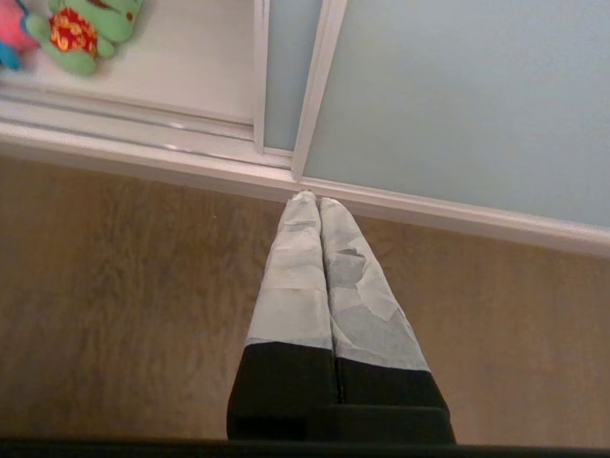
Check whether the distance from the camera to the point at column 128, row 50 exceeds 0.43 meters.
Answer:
Yes.
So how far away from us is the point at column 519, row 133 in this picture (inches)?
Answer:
Roughly 20.7 inches.
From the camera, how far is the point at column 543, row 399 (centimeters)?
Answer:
Roughly 72.9 centimeters.
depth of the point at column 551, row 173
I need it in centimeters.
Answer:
Roughly 61.6 centimeters.
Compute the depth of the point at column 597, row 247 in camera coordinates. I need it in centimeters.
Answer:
Roughly 80.6 centimeters.
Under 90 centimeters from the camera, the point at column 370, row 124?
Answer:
Yes.
